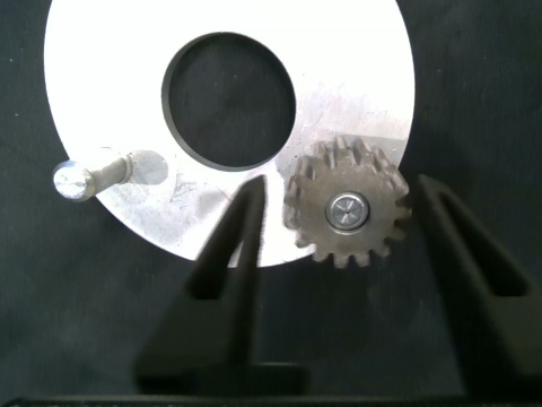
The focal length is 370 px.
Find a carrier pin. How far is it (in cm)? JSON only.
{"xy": [108, 173], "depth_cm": 13.8}
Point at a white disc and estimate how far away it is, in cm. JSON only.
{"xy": [359, 68], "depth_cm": 13.3}
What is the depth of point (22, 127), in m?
0.154
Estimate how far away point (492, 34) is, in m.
0.136
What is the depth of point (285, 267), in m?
0.173
